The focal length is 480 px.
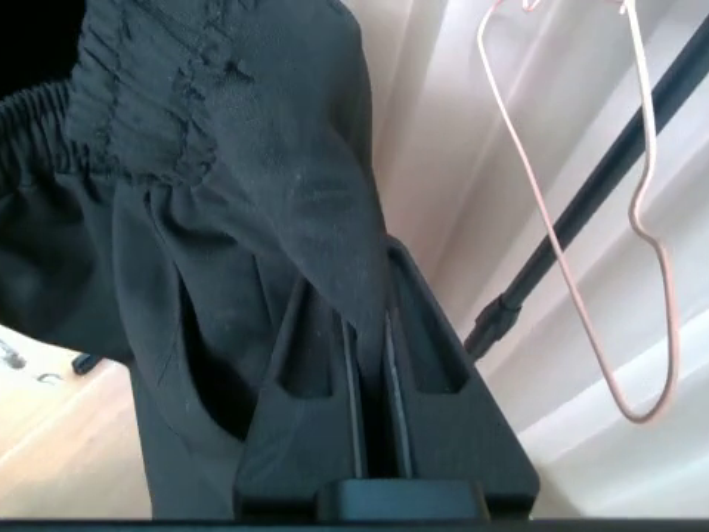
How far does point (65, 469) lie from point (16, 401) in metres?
0.22

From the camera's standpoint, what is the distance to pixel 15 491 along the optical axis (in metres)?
0.97

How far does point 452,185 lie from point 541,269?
377 mm

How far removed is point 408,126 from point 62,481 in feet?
3.42

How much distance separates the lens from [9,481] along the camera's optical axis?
0.98m

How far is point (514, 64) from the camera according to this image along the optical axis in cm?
61.2

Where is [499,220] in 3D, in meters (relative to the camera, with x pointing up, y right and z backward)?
(0.069, 0.215, -0.741)

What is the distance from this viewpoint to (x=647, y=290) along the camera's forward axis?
2.191 ft

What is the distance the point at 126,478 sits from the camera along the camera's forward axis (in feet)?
3.41

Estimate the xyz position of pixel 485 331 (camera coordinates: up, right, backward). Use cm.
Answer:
(-6.8, 13.3, -50.9)

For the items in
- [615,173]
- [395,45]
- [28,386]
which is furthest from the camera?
[28,386]

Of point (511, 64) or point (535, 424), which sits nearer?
point (511, 64)

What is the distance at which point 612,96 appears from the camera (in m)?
0.55

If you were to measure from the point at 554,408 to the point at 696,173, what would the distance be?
480mm

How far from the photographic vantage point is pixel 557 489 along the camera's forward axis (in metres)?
1.06

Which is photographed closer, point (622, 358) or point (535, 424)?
point (622, 358)

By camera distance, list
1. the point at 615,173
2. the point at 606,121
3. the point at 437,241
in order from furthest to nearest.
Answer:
the point at 437,241 → the point at 606,121 → the point at 615,173

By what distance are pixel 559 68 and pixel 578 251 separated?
26.7cm

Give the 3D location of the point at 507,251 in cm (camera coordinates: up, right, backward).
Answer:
(2.2, 22.4, -73.4)

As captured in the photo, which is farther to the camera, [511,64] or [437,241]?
[437,241]

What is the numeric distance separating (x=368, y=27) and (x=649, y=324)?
575 millimetres

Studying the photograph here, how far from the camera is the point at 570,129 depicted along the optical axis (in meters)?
0.60

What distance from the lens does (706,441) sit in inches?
29.41
